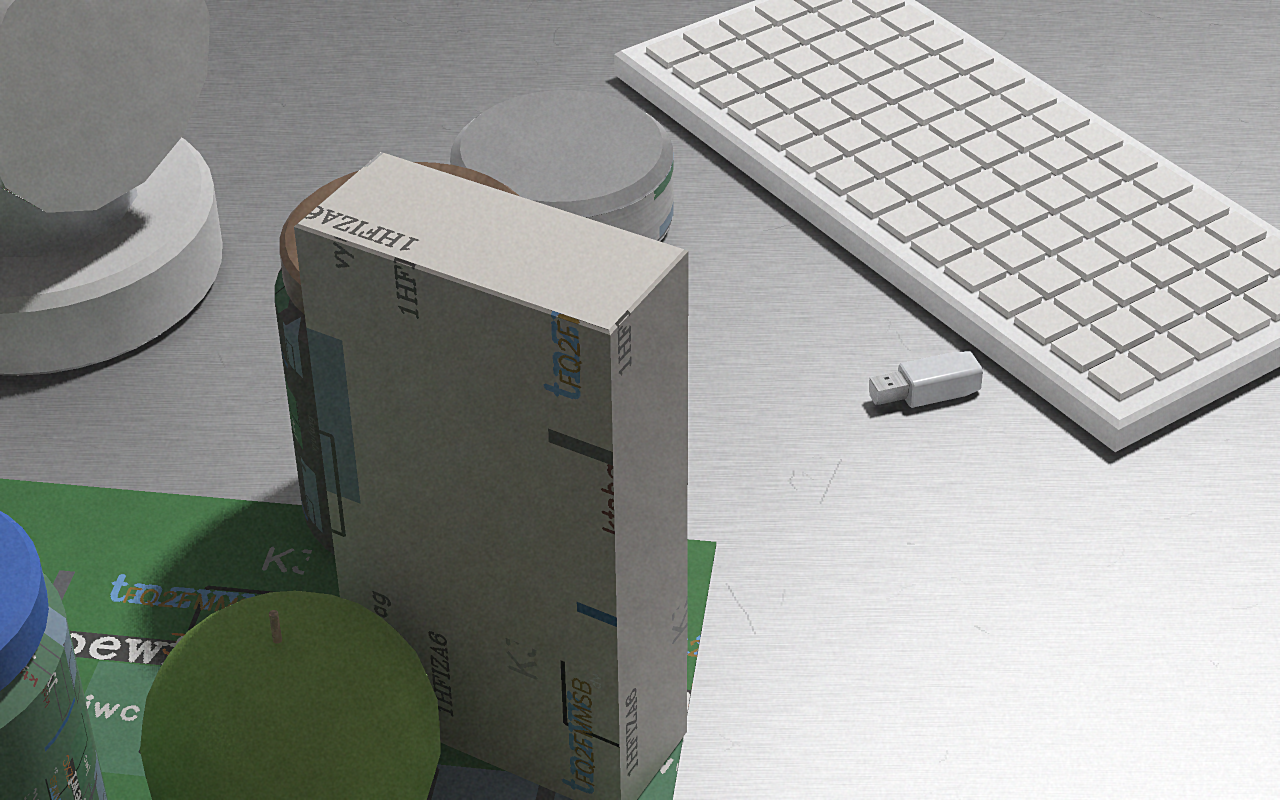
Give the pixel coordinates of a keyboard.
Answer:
(985,201)

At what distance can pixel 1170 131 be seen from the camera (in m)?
0.976

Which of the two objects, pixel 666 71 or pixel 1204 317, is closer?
pixel 1204 317

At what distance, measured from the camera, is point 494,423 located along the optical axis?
622mm

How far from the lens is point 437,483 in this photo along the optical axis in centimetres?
64.9

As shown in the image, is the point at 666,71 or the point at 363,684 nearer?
the point at 363,684

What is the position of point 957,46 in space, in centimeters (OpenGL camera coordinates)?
(13.2, 14.7, -99.7)

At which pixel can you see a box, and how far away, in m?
[509, 463], 0.629 m

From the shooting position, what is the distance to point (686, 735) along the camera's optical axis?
2.373ft

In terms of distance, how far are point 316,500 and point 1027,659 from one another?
23.0 centimetres

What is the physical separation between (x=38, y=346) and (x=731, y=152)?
0.283 meters

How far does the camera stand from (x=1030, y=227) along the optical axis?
0.896m

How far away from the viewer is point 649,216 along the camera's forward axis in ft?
2.950

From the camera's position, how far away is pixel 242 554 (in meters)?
0.785

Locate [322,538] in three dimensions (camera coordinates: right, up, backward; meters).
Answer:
(-0.103, -0.045, -0.776)

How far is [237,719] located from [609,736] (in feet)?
0.350

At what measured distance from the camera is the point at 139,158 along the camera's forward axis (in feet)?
2.771

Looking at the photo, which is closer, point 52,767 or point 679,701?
point 52,767

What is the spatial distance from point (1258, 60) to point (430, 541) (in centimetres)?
51.1
